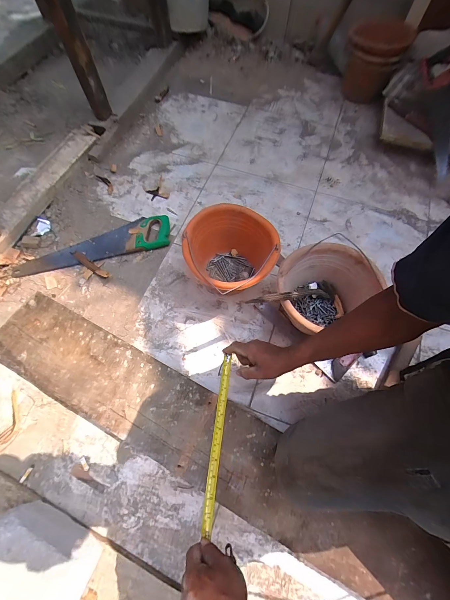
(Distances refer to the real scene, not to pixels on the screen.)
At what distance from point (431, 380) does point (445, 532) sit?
0.750ft

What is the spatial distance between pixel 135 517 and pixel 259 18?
2280mm

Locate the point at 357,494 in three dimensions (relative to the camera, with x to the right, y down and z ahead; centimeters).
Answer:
(22.0, 32.5, 42.6)

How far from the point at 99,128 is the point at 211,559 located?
1.309 meters

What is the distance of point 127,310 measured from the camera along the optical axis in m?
0.754

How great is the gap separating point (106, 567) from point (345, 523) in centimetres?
49.2

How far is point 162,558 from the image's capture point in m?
0.533

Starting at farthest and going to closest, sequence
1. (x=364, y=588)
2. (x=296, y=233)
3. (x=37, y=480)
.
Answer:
(x=296, y=233), (x=37, y=480), (x=364, y=588)

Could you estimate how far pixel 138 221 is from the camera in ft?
2.853

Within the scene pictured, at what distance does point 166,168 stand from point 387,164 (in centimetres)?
83.8

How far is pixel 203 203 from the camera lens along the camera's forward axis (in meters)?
0.930

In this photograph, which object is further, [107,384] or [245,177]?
[245,177]

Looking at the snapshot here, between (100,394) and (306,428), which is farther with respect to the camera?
(100,394)

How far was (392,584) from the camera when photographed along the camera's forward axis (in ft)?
1.628

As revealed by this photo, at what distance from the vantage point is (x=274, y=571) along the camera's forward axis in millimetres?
524

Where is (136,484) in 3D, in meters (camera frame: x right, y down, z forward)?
(-0.203, 0.424, 0.585)

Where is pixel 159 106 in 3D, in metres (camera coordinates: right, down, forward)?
(-0.288, -0.853, 1.155)

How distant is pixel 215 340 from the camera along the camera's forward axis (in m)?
0.726

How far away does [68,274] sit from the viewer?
81.1cm

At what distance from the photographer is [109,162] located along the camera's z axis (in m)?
1.003

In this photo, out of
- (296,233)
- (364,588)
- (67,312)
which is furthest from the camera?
(296,233)

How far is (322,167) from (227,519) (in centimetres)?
114.1

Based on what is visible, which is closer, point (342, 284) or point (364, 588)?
point (364, 588)
